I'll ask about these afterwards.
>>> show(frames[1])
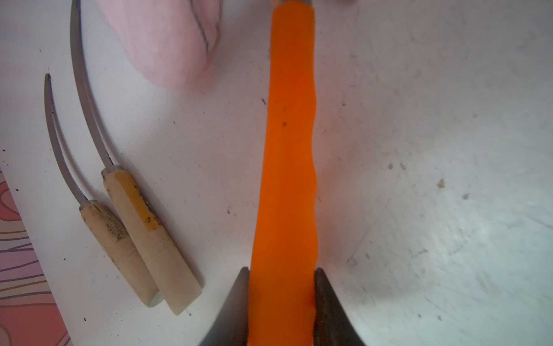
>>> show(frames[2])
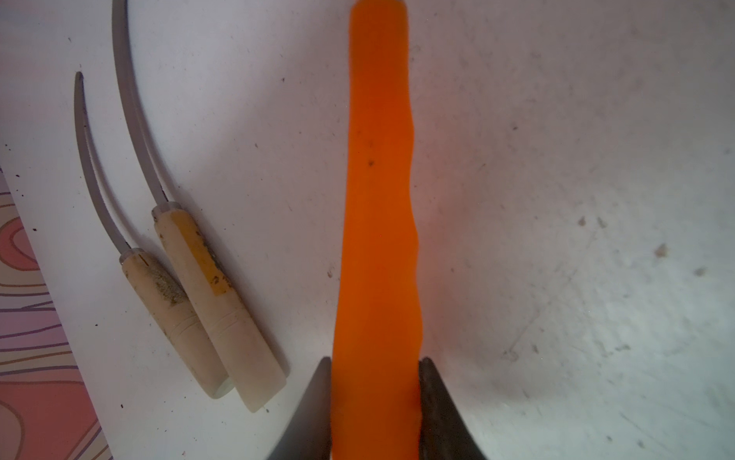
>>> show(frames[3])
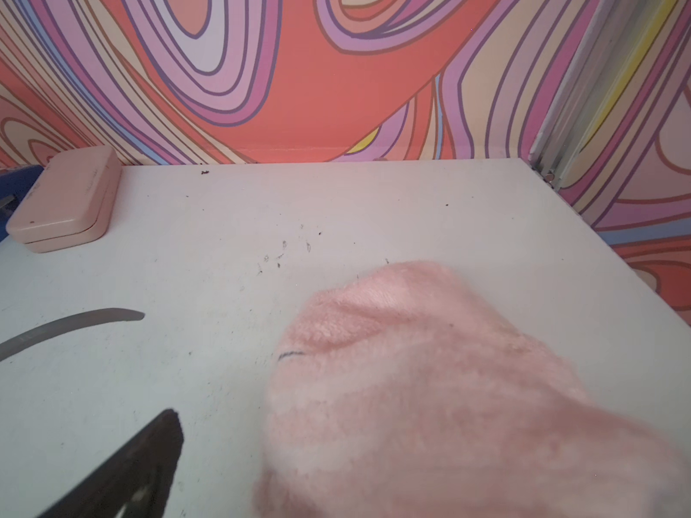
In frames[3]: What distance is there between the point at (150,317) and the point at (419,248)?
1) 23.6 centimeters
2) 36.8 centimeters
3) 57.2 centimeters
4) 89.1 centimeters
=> 1)
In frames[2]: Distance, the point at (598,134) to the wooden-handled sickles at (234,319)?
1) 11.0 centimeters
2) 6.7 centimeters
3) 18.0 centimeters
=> 3)
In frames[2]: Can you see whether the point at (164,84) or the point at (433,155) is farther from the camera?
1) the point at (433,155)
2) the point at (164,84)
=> 2)
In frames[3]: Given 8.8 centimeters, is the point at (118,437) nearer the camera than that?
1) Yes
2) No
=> 2)
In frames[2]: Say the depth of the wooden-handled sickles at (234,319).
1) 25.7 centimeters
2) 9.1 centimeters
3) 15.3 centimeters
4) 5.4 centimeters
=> 3)
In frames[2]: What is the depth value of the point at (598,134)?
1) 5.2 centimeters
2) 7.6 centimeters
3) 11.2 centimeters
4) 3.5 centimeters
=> 2)
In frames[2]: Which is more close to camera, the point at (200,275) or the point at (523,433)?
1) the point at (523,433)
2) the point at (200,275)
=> 1)
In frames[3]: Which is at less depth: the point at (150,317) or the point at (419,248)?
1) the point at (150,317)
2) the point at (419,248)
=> 1)
